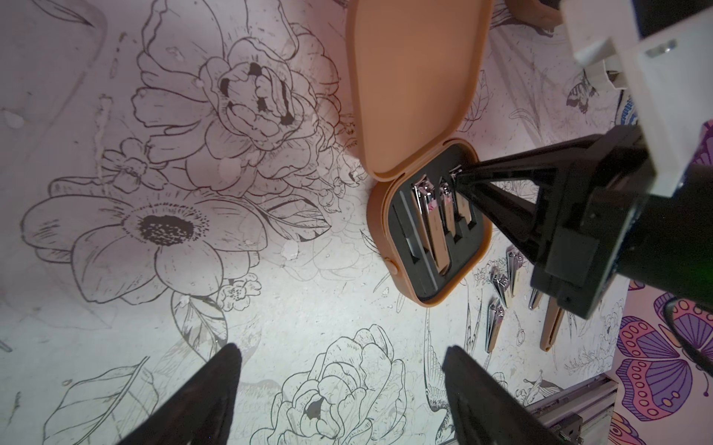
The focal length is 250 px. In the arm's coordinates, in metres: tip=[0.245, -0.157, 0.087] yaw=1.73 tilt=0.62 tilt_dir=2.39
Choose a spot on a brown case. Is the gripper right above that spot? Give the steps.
Brown case: pixel (414, 42)
Spot straight below the gripper: (285, 290)
Gap right in the picture ≈ 0.073 m
Gap up in the picture ≈ 0.145 m
Picture right, in the arm's axes = (cos(yaw), sin(yaw)) = (cos(1.73), sin(1.73)) = (-0.159, 0.987)
Picture up, in the arm's axes = (-sin(yaw), cos(yaw)) = (-0.987, -0.159)
Move = gap right × picture right + gap up × picture up = 0.073 × (-0.159, 0.987) + 0.145 × (-0.987, -0.159) = (-0.155, 0.049) m
Target = tip + move = (0.245, -0.157) + (-0.155, 0.049) = (0.090, -0.108) m
Length of the move = √((-0.155)² + 0.049²) = 0.163 m
Lined up (within 0.02 m)? 0.163 ≥ 0.02, so no
